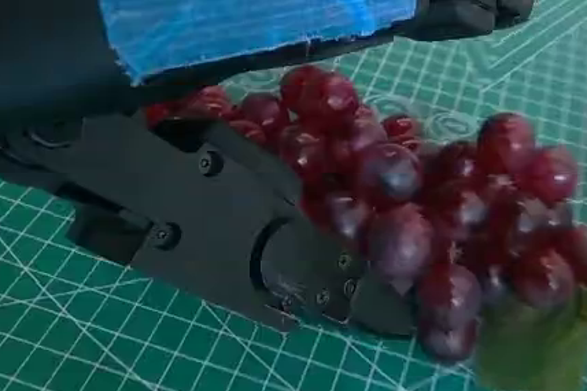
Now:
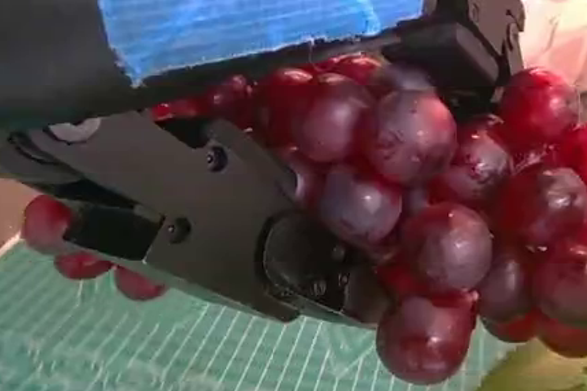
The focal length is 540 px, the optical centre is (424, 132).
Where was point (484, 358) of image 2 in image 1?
out of view
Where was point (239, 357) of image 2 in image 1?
[370, 61]
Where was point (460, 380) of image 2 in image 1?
out of view
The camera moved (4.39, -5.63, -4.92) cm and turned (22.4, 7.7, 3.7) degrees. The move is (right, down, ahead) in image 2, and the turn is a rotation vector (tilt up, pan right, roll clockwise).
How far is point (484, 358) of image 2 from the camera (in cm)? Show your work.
Match in image 1: out of view, so can't triangulate
Depth by eye: about 33.1 cm
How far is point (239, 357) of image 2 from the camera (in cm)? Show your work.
Match in image 1: (370, 61)
Lens distortion: small
Without the rotation = (370, 61) rotated by (-22.4, -7.7, -3.7) degrees = (294, 283)
Disparity in y = 283 - 357 = -74 px
Pixels from centre = 283 - 132 = 151 px
Depth = (focal length * move down - pixels from centre * move ahead) / disparity = (540 * (-5.63) - 151 * (-4.92)) / (-74) = (-3040.2 - (-742.92)) / (-74) = -2297.28 / (-74) = 31.0 cm
